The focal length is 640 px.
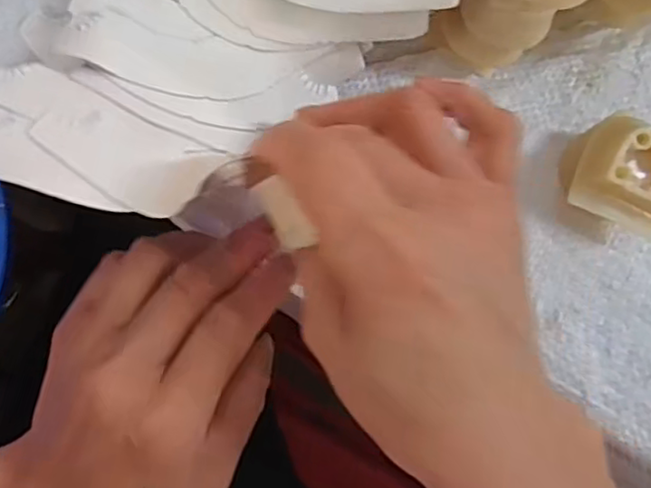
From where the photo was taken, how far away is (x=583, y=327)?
1.004 feet

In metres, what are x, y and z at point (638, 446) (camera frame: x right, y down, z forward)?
(0.126, 0.081, 0.308)

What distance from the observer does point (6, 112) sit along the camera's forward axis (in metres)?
0.204

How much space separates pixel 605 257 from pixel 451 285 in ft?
0.531

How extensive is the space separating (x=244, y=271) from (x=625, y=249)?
176mm

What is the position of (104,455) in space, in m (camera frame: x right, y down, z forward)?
(-0.073, 0.068, 0.209)

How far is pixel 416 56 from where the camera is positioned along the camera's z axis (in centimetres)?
30.0

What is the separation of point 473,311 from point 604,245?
15.4 cm

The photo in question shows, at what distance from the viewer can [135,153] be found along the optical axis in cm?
21.5

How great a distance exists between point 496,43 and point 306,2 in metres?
0.087

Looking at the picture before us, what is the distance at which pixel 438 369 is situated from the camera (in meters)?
0.179

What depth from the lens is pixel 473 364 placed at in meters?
0.184

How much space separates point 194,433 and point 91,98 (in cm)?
12.3

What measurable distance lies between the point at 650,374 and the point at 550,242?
6.7 cm

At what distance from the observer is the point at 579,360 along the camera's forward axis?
0.305 meters

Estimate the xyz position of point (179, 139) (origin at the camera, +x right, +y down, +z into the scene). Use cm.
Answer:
(-5.4, -3.8, 22.5)

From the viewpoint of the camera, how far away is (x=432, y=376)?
0.179 m

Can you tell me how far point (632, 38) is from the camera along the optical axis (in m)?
0.318
